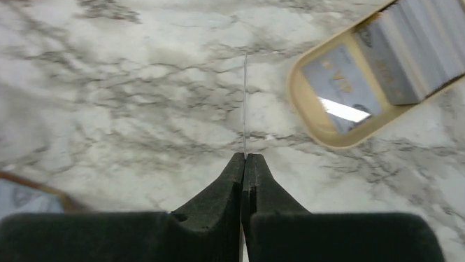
Grasp planning: width of the pale credit card seen at (333, 73)? A rough figure will do.
Answer: 2 inches.
how long is the thing, the pale credit card seen at (333, 73)
A rough figure will do.
Answer: 3 inches.
